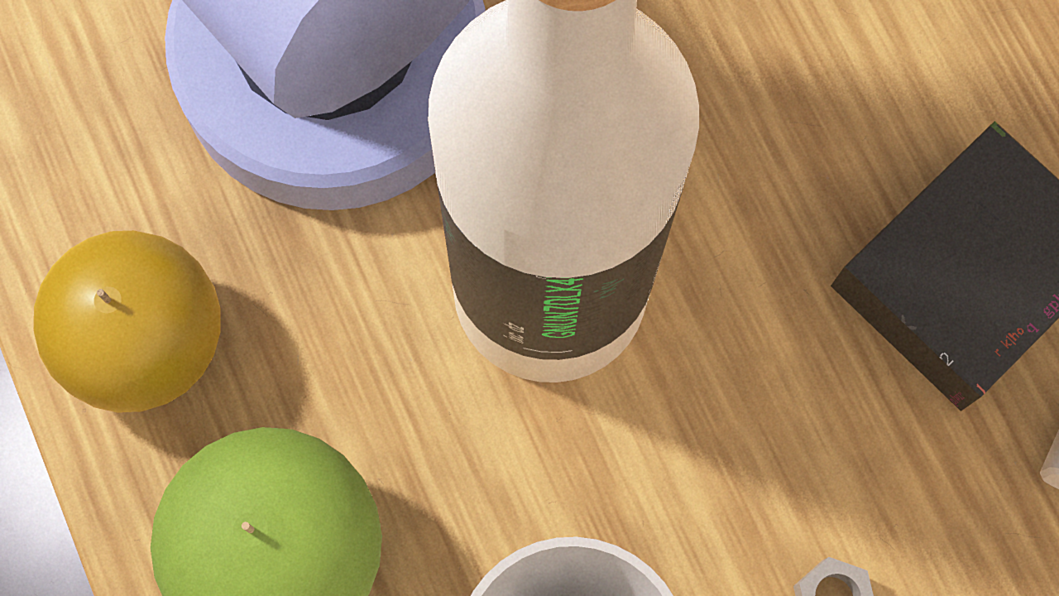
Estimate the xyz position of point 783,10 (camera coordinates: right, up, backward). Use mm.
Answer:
(105, 118, -659)

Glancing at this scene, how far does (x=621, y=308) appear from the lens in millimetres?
535

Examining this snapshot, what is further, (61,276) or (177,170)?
(177,170)

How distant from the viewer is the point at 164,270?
570 mm

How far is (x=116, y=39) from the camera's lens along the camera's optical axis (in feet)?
2.14

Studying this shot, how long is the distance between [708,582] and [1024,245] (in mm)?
174

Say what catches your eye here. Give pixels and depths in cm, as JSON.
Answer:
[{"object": "box", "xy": [965, 268], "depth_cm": 60.0}]

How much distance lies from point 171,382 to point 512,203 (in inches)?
7.83

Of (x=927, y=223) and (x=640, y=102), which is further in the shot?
(x=927, y=223)

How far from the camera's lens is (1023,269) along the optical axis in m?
0.60

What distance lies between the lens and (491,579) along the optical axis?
51.4 cm

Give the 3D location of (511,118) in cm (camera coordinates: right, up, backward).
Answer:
(-0.5, 4.6, -40.7)

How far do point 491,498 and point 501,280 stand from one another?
14.1cm

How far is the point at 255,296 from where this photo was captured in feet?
2.05

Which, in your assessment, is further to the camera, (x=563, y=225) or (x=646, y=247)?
(x=646, y=247)

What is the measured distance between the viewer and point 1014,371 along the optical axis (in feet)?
2.04

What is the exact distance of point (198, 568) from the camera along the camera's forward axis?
53.0cm

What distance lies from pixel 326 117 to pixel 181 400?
0.400 ft
